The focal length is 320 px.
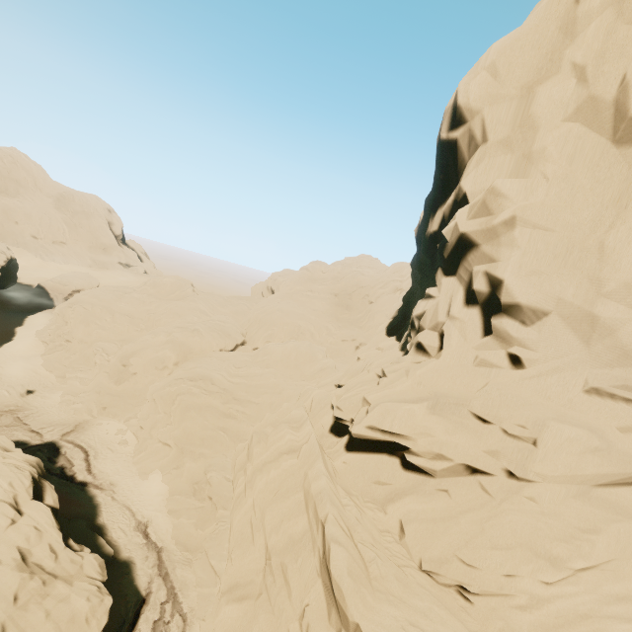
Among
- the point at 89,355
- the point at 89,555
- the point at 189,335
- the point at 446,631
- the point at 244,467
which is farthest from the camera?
the point at 89,355

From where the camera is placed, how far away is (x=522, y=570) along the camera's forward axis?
8156mm

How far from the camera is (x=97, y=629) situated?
52.0 ft

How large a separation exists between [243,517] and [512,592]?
8799mm

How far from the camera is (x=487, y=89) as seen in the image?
31.1 ft

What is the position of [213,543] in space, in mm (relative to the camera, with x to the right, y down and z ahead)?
(-7161, 15948, 22141)

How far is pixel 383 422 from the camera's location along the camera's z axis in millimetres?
9750

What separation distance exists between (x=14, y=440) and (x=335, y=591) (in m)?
37.6

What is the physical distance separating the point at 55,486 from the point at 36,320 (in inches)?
1572

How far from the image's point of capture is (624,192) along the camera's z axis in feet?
26.6

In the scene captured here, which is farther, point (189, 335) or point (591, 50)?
point (189, 335)

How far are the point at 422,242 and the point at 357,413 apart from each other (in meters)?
8.45

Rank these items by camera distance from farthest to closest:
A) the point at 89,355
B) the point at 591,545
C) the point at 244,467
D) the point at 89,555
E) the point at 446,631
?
the point at 89,355
the point at 89,555
the point at 244,467
the point at 591,545
the point at 446,631

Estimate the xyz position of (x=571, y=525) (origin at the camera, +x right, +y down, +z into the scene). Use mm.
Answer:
(7081, 5821, 8766)

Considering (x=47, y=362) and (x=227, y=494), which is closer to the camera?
(x=227, y=494)

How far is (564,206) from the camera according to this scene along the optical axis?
27.8 feet

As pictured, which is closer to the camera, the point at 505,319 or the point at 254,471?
the point at 505,319

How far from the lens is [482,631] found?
802 cm

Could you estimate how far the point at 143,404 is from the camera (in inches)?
1473

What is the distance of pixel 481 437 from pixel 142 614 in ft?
78.1

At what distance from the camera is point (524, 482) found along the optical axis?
9.34m

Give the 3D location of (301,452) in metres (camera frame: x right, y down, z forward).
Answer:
(-0.53, 5.10, 11.77)

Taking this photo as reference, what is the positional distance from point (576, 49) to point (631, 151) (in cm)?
307
